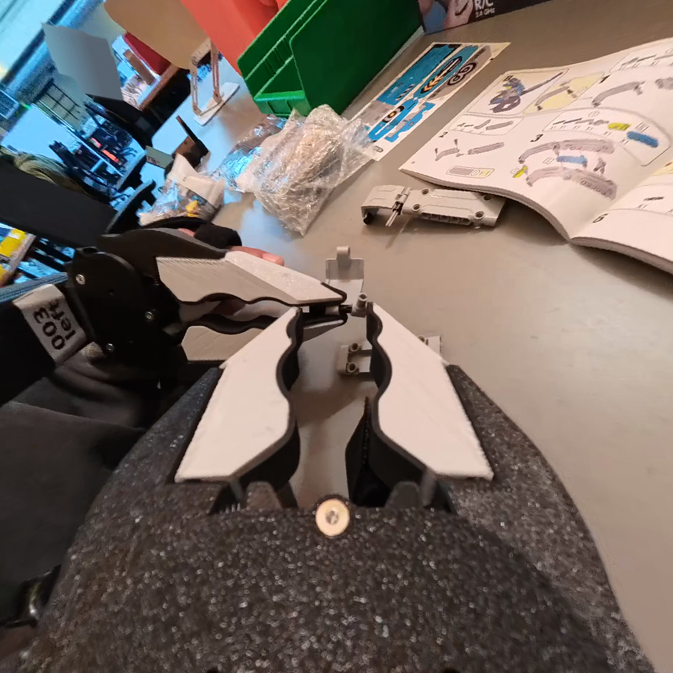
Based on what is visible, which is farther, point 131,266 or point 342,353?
point 342,353

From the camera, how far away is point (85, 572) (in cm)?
4.8

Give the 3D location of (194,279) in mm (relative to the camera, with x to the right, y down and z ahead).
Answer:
(-76, -30, 152)

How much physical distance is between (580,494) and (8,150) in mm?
6291

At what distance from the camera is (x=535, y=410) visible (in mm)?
143

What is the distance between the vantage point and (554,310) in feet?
0.523

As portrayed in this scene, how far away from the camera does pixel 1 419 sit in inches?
8.52

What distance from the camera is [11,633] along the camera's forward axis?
0.162 m

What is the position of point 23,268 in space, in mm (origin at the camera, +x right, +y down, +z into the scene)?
(-3200, -693, 2893)

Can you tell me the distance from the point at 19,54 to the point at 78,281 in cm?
673.2

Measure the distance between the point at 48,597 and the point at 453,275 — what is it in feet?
1.094

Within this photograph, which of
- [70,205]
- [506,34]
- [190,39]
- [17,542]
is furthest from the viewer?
[70,205]

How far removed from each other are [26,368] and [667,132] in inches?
14.13

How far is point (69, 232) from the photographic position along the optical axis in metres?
0.944

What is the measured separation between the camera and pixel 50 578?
187mm

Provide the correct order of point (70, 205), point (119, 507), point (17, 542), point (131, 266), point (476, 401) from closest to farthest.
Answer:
1. point (119, 507)
2. point (476, 401)
3. point (131, 266)
4. point (17, 542)
5. point (70, 205)

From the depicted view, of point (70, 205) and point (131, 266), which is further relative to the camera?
point (70, 205)

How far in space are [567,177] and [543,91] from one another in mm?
116

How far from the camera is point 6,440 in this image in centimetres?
21.1

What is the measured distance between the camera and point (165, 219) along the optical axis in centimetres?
21.2

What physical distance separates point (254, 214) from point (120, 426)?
31.4 centimetres

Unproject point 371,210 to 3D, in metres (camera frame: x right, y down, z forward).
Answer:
(0.033, -0.118, 0.266)

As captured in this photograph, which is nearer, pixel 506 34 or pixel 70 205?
pixel 506 34
